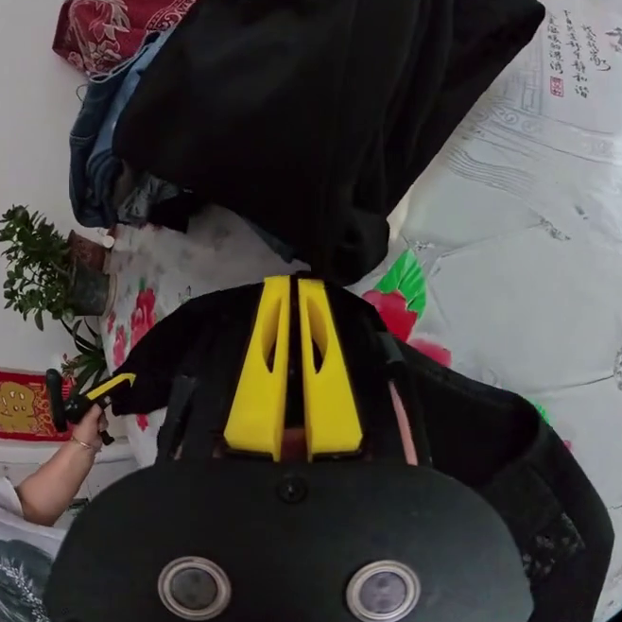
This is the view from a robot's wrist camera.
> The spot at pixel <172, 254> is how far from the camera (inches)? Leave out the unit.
22.9
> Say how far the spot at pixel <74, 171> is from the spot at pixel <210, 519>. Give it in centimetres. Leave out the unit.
56.9
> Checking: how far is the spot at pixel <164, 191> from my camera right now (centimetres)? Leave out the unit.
39.0
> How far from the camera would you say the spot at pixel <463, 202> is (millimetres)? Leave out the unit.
226
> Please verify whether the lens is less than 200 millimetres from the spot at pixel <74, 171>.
nope
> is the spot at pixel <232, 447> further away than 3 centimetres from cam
yep
